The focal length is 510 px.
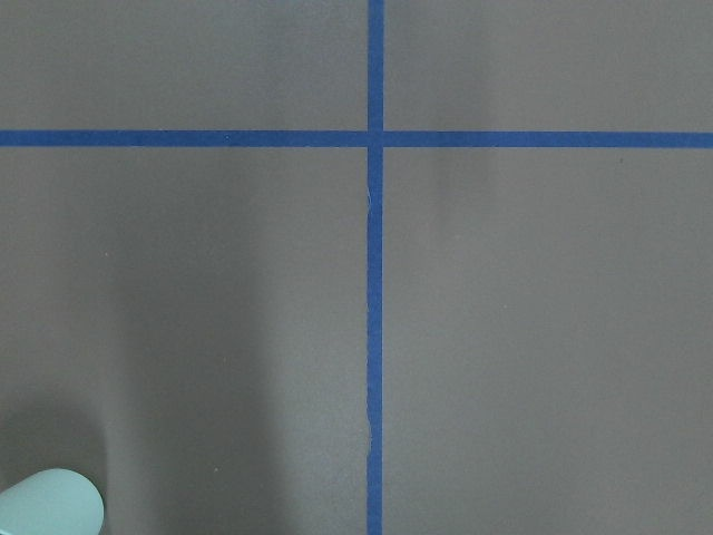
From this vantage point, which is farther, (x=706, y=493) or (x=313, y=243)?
(x=706, y=493)

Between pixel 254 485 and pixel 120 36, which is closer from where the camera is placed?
pixel 120 36

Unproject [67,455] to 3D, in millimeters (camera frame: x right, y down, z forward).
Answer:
(-187, 123, 332)

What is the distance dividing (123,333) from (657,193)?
35.7cm

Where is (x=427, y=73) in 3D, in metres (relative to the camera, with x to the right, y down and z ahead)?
(0.044, -0.121, 0.323)

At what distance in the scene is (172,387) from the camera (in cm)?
33.1

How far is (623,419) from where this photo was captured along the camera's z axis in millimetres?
346

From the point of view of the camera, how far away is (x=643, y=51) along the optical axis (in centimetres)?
32.7

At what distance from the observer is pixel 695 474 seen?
13.83 inches

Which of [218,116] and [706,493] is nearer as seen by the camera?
[218,116]

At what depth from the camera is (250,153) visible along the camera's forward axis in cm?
32.2

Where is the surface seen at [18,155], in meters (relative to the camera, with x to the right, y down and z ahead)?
(-0.209, -0.068, 0.316)

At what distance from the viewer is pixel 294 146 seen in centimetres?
32.3

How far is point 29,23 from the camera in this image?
0.311 m

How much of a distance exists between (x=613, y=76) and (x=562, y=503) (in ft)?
0.933

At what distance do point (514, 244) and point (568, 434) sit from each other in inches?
5.26

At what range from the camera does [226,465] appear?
13.27 inches

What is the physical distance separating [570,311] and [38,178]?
0.349m

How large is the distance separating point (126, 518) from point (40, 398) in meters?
0.096

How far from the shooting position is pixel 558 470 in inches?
13.65

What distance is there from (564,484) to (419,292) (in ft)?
0.542
